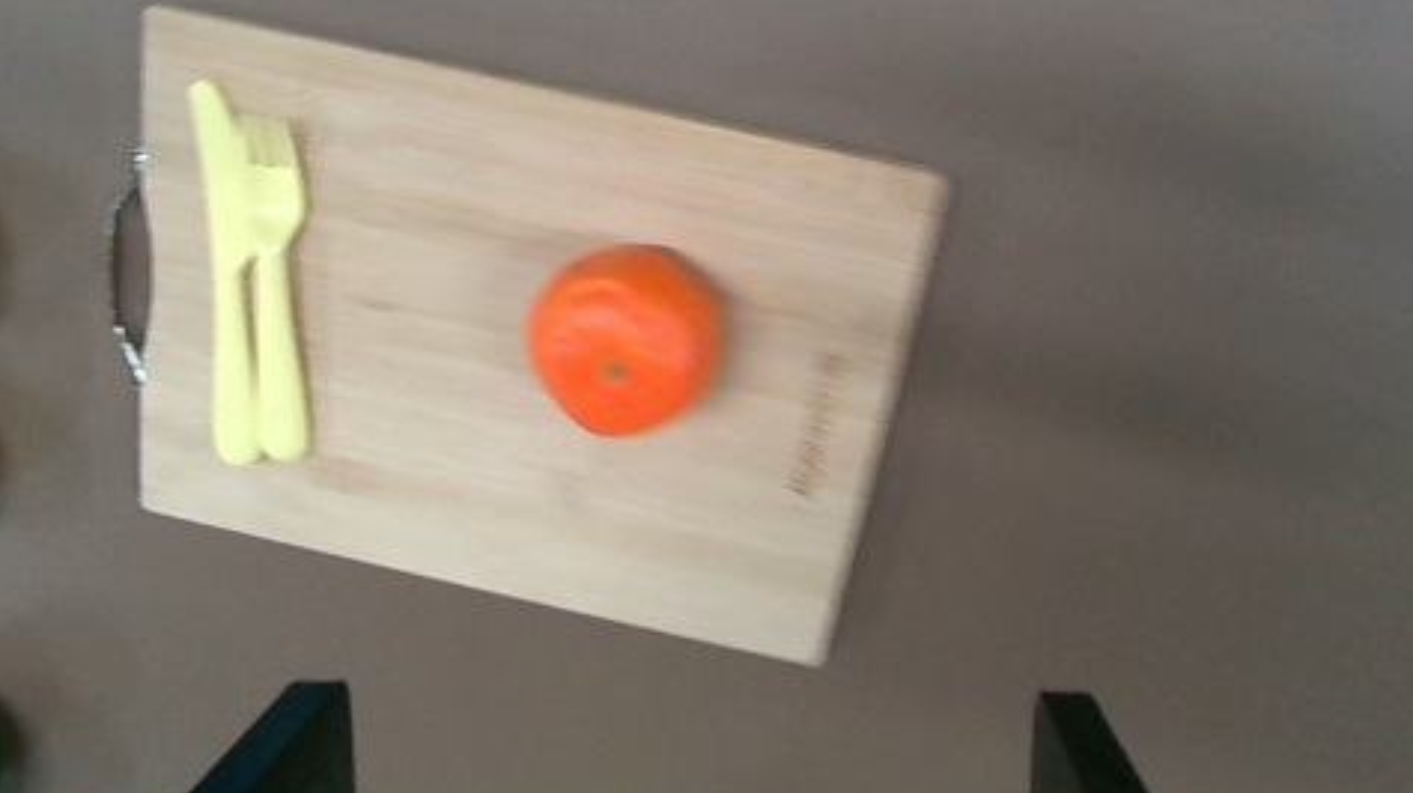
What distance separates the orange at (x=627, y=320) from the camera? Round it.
43 centimetres
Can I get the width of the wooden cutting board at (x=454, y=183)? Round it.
33 centimetres
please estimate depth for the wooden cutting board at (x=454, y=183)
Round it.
48 centimetres
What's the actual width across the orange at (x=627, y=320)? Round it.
7 centimetres
